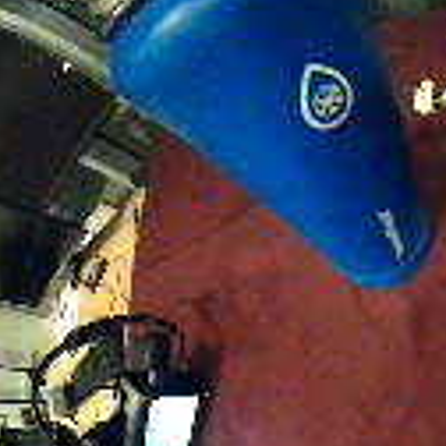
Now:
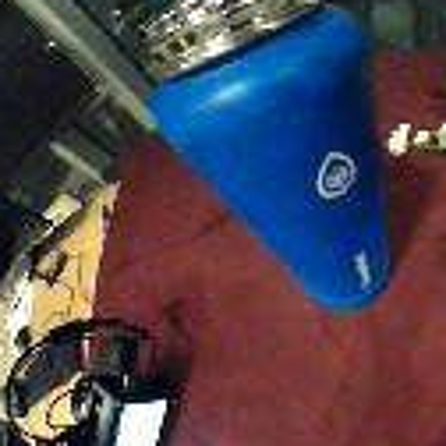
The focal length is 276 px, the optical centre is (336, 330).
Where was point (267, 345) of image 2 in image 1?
[298, 334]
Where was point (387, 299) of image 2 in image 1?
[426, 274]
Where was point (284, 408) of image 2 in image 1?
[318, 401]
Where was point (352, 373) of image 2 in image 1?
[390, 361]
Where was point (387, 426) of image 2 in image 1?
[431, 420]
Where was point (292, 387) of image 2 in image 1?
[325, 378]
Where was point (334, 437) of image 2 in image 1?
[372, 432]
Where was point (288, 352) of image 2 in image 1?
[320, 340]
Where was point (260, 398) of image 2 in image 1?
[292, 391]
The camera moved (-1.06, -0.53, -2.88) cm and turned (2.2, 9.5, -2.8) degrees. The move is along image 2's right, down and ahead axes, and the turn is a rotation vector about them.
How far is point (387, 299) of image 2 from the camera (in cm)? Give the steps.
Match in image 1: (426, 274)
Lens distortion: small
Corrected for the turn = (426, 274) rotated by (-2.2, -9.5, 2.8) degrees = (379, 290)
Disparity in y = 290 − 299 = -9 px, too small to triangulate
Depth ≈ 28.0 cm
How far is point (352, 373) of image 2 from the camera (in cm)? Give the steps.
Match in image 1: (390, 361)
Lens distortion: small
Corrected for the turn = (390, 361) rotated by (-2.2, -9.5, 2.8) degrees = (342, 373)
Disparity in x = 342 − 352 = -10 px
Pixels from centre = 342 − 336 = 6 px
Depth = (focal length × move right − pixels from centre × move ahead) ÷ disparity = (276 × (-1.06) − 6 × (-2.88)) ÷ (-10) = (-292.56 − (-17.28)) ÷ (-10) = -275.28 ÷ (-10) = 27.5 cm
